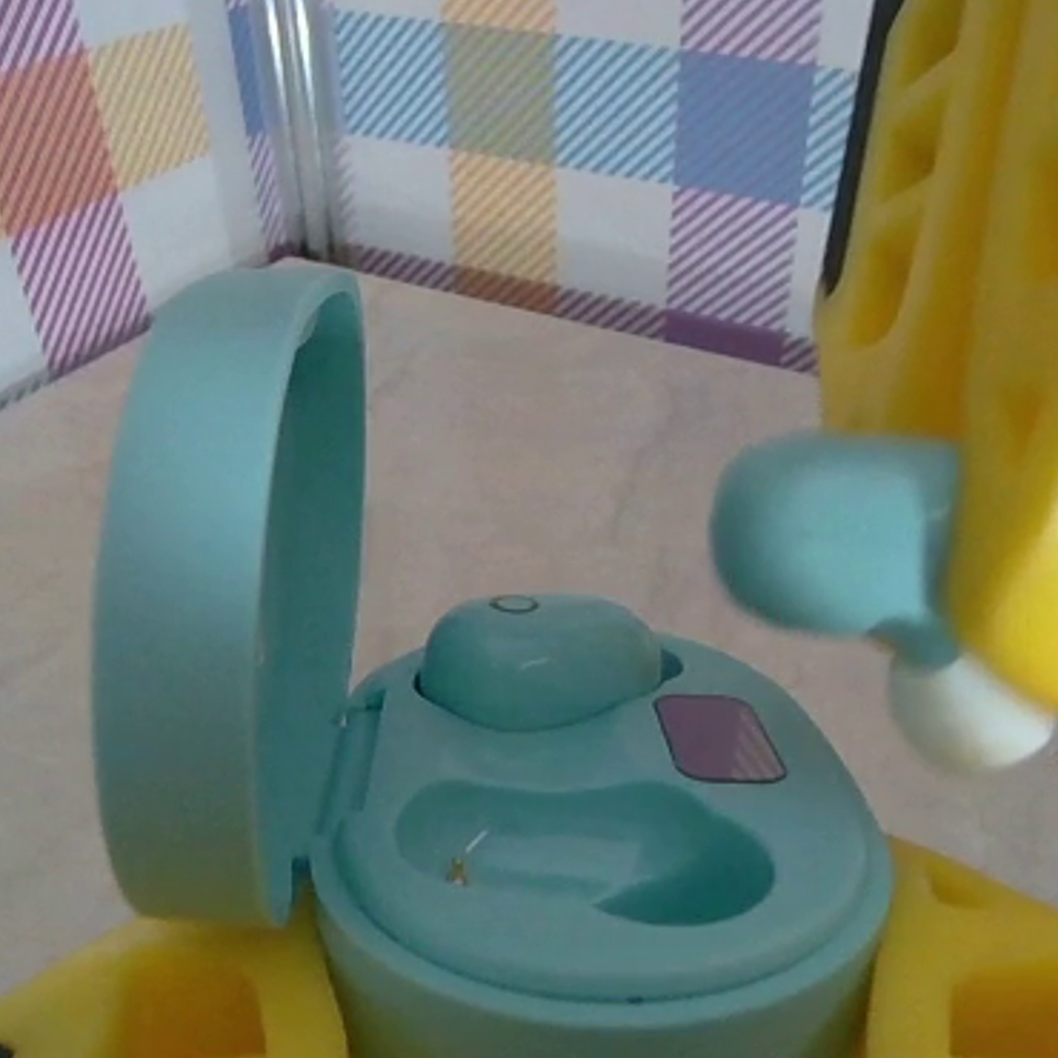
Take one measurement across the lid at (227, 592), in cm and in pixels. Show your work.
True span ≈ 3.6 cm
Endpoints: (204, 917), (250, 272)
Span in the image = √((250 − 204)² + (917 − 272)²) = 647 px
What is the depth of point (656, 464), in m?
0.60
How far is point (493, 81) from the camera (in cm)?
77.3
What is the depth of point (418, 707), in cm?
9.0
